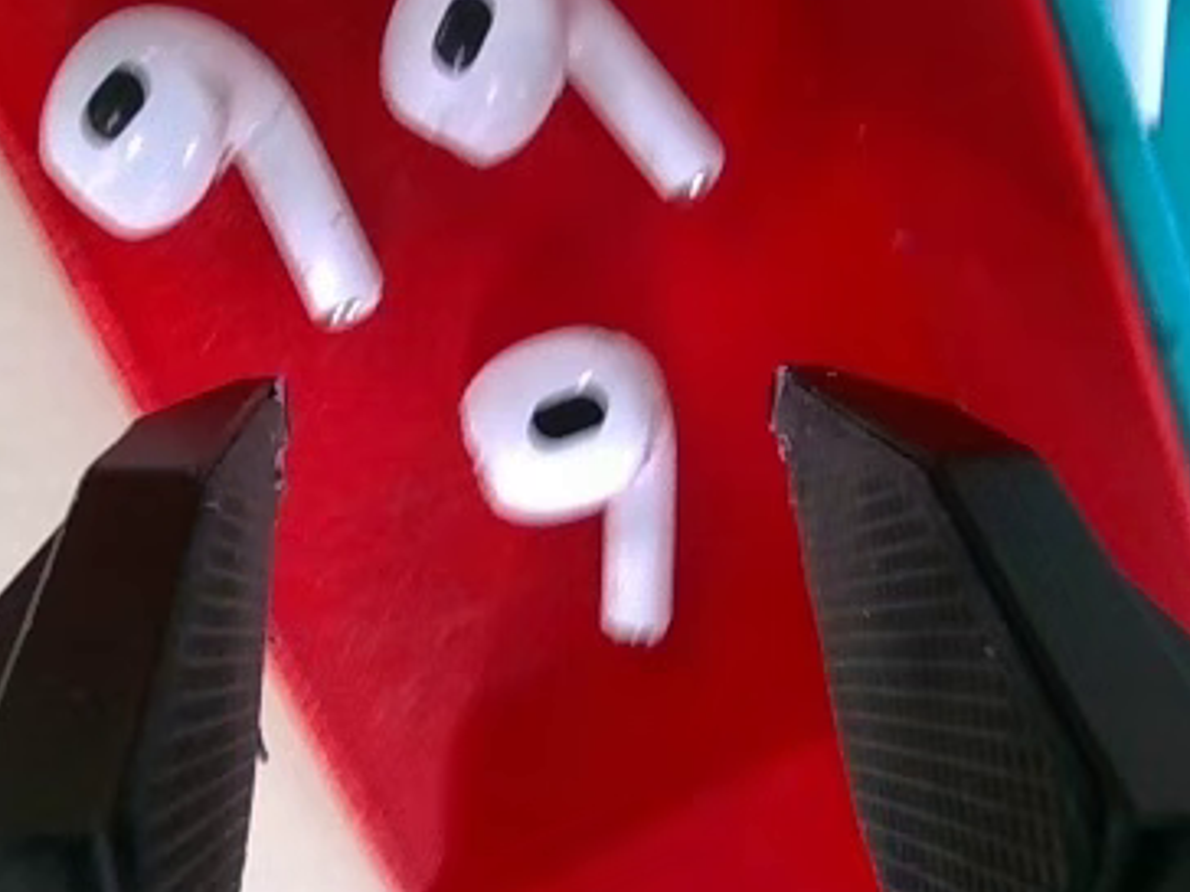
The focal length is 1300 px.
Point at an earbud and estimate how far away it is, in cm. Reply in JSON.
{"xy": [161, 96], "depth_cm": 11.0}
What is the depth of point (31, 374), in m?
0.13
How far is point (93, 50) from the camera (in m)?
0.11
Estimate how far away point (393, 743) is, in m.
0.14
